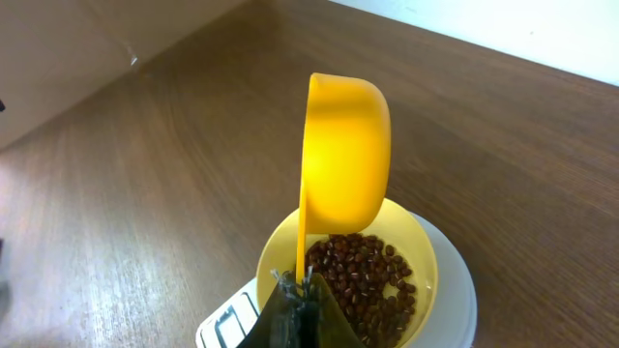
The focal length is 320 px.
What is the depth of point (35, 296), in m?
0.40
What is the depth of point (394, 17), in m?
0.55
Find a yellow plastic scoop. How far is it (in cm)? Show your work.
Position in the image: (346, 139)
Edges: (301, 177), (386, 182)
Size in the image = √((386 − 301)² + (182 − 177)²) = 85 px
Physical size ≈ 3.0 cm
Distance = focal length × physical size ÷ size in the image = 320 × 3.0 ÷ 85 = 11.3 cm
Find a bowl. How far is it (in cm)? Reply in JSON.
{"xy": [397, 227], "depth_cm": 23.2}
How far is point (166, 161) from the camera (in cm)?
49.3
